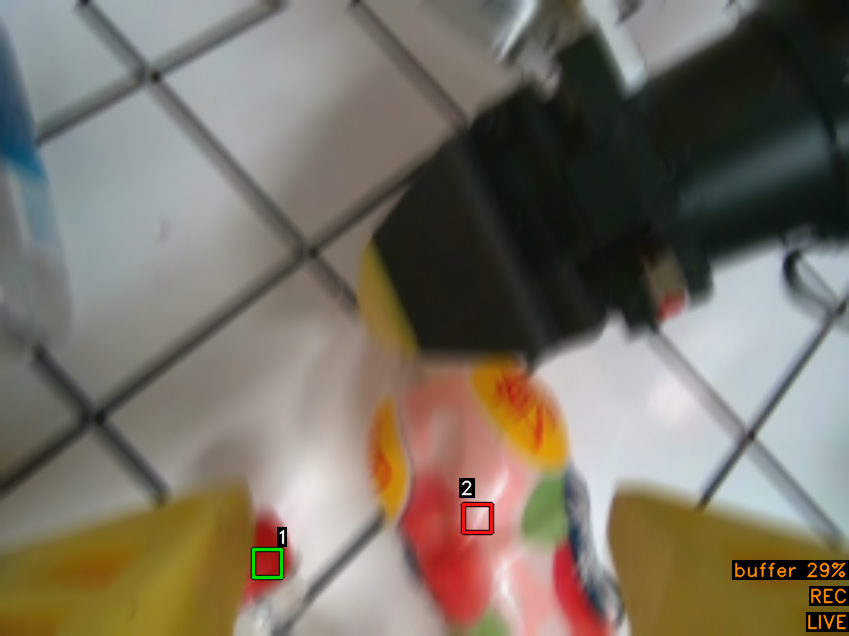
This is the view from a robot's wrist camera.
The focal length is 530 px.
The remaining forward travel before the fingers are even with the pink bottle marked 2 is 4 cm.
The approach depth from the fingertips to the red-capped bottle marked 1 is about 4 cm.
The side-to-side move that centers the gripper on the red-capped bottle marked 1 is 5 cm left.
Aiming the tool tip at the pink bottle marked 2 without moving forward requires 1 cm right and 4 cm down.
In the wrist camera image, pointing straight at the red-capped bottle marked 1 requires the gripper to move down.
